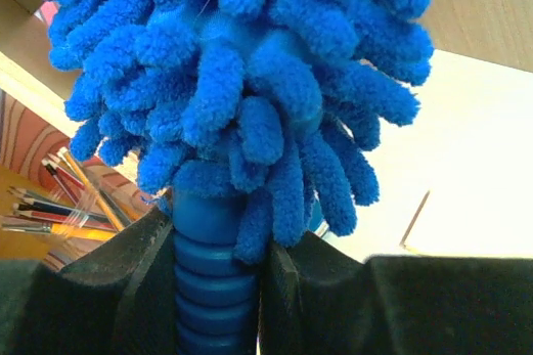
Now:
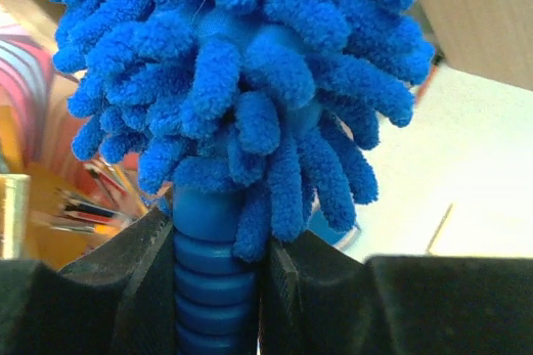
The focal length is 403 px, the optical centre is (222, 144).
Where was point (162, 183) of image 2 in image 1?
moved
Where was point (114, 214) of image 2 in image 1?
[72, 212]
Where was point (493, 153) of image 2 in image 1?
[472, 136]
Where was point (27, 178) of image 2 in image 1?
out of view
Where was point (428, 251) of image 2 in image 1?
[403, 243]
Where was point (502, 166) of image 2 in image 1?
[481, 149]
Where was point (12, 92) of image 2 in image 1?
out of view
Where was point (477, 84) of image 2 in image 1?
[455, 63]
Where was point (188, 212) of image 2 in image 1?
moved
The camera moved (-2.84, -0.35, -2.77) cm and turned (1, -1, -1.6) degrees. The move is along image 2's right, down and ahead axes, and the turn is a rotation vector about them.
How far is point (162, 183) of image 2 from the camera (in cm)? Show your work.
In image 1: it moved, so can't triangulate
Depth by eye ≈ 10.1 cm
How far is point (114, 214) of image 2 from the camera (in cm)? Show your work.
In image 1: (72, 212)
Lens distortion: small
Corrected for the turn = (72, 212) rotated by (-1, 1, 1.6) degrees = (78, 215)
Parallax in x = 78 − 114 = -36 px
Pixels from centre = 78 − 222 = -144 px
Depth = (focal length × move right − pixels from centre × move ahead) ÷ parallax = (403 × (-2.84) − (-144) × (-2.77)) ÷ (-36) = (-1144.52 − 398.88) ÷ (-36) = -1543.4 ÷ (-36) = 42.9 cm
